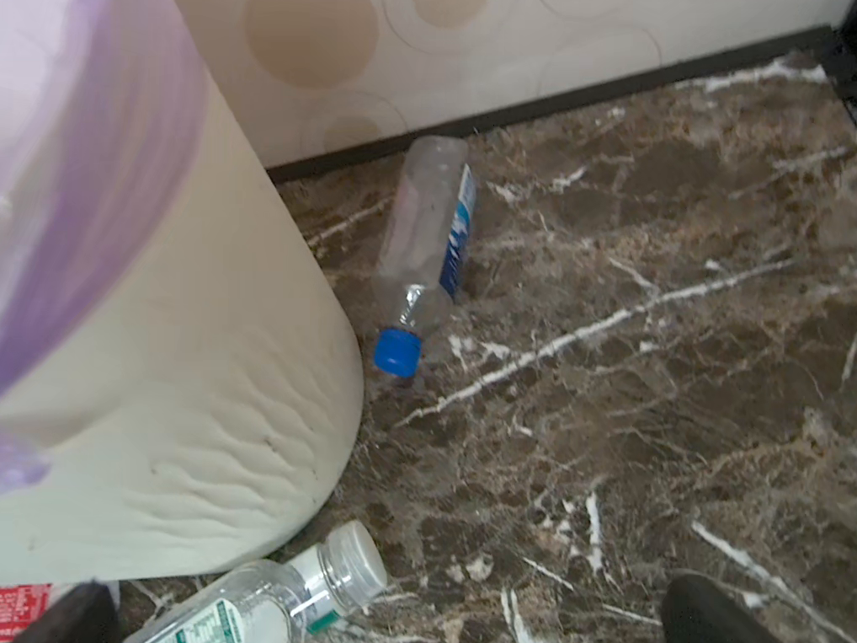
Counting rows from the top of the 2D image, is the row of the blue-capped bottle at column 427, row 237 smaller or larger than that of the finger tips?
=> The row number is smaller for the blue-capped bottle at column 427, row 237.
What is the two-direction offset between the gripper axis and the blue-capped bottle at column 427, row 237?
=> Move the gripper 2.9 cm to the right and 5.8 cm down.
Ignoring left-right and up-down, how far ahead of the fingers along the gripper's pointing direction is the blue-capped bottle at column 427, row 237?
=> Approximately 29.7 cm.
